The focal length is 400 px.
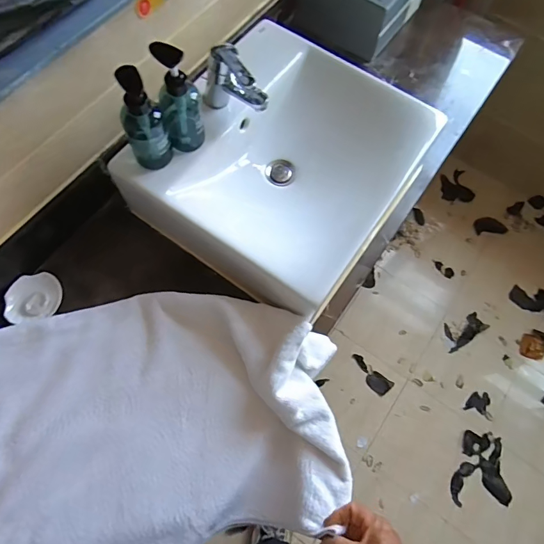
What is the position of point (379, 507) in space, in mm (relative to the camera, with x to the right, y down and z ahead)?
(328, 719, 1228)

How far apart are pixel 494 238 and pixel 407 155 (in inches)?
41.22

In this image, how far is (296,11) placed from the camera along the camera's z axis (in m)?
1.051

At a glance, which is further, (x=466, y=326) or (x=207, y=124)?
(x=466, y=326)

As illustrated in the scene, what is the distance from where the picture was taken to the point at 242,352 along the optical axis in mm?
676

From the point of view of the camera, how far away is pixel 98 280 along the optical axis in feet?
2.583

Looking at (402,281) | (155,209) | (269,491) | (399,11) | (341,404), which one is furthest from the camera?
(402,281)

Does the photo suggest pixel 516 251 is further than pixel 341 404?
Yes

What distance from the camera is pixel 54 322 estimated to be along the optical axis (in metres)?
0.708

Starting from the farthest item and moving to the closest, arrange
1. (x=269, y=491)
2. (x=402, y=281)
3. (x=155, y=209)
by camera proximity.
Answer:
(x=402, y=281), (x=155, y=209), (x=269, y=491)

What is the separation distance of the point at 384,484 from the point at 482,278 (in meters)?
0.837

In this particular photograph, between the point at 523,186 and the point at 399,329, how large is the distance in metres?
0.899

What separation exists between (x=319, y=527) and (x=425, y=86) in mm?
992

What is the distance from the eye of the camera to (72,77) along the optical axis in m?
0.648

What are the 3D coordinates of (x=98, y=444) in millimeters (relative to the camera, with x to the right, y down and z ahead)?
(-280, 277, 646)

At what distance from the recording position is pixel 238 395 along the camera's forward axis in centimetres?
66.4

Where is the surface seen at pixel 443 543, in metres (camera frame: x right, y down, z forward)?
(0.514, 0.813, 1.202)

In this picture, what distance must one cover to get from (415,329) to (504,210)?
673 mm

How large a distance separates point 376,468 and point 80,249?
1088 millimetres

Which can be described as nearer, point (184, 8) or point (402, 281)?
point (184, 8)

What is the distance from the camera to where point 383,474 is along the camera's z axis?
4.173ft

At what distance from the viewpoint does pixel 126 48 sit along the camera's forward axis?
2.292 feet

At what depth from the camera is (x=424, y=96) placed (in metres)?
1.002
